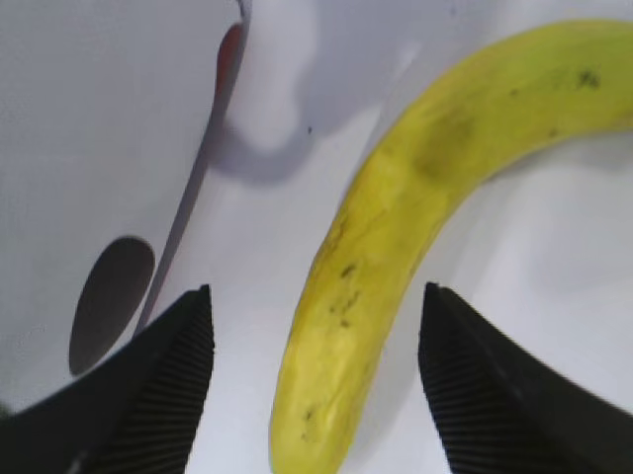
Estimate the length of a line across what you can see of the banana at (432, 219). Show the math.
True size ~ 15.1 cm
Edge pixels: (274, 404), (603, 21)
Apparent size = sqrt((603 - 274)**2 + (404 - 21)**2) = 505 px
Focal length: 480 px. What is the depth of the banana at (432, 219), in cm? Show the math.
Distance = focal length * true size / apparent size = 480 * 15.1 / 505 = 14.4 cm
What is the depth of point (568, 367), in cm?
16.4
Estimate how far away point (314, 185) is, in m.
0.191
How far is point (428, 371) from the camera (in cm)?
11.3
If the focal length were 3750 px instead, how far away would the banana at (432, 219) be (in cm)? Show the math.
Distance = focal length * true size / apparent size = 3750 * 15.1 / 505 = 112.1 cm
